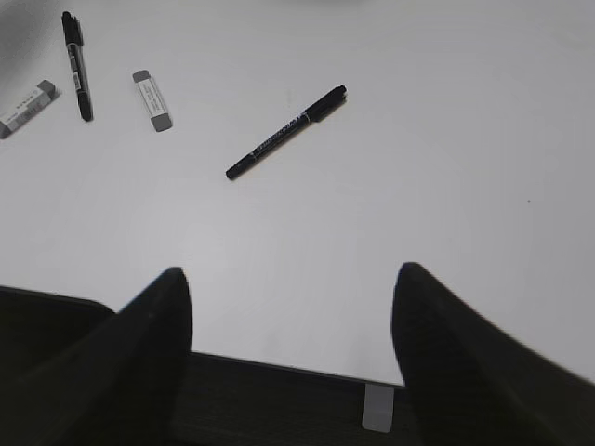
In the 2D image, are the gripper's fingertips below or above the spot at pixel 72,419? above
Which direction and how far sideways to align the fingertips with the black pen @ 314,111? 2.3 cm to the right
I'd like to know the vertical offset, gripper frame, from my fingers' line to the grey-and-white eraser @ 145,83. 0.3 cm up
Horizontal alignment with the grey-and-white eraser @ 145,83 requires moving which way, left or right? left
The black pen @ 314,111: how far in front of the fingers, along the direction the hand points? 30.1 cm
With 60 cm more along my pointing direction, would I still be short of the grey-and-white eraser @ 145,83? no
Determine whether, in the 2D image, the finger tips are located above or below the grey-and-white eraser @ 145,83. below
